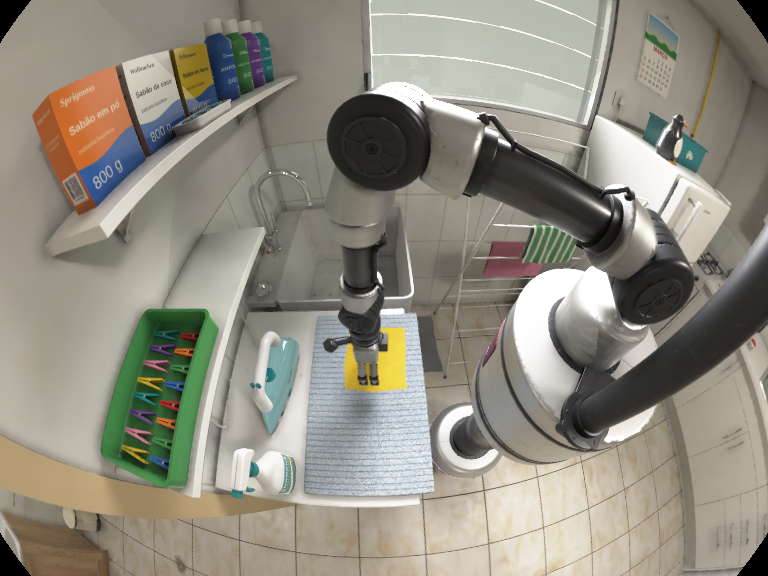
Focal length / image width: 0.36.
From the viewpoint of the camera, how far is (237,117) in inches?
29.38

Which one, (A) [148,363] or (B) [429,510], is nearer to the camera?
(A) [148,363]

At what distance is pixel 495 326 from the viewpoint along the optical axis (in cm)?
181.6

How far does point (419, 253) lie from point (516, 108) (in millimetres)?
942

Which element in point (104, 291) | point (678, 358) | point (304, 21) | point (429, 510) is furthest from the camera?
point (429, 510)

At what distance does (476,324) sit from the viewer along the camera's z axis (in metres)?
1.833

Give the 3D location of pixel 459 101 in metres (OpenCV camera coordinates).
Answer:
(0.309, -0.764, 0.916)

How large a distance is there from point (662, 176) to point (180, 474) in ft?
4.838

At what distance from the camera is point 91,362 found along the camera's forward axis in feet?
0.843

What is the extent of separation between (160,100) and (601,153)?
1503 mm

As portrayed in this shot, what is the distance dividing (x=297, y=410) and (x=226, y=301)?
374 millimetres

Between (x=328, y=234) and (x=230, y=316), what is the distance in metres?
0.964

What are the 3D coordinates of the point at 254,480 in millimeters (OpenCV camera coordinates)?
(-340, 505, 540)

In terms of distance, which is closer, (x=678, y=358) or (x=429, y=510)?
(x=678, y=358)

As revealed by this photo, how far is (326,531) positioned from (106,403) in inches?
51.61

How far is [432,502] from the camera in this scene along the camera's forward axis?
1.119 m

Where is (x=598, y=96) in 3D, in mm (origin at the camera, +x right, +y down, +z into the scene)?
(1013, -904, 784)

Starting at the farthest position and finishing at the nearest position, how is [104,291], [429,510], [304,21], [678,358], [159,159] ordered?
[429,510], [304,21], [104,291], [159,159], [678,358]

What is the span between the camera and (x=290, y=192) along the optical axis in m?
1.211

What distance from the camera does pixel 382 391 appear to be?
0.703 meters

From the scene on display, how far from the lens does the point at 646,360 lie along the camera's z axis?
177mm

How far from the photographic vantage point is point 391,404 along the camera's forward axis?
679 millimetres

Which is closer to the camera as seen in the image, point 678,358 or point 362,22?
point 678,358
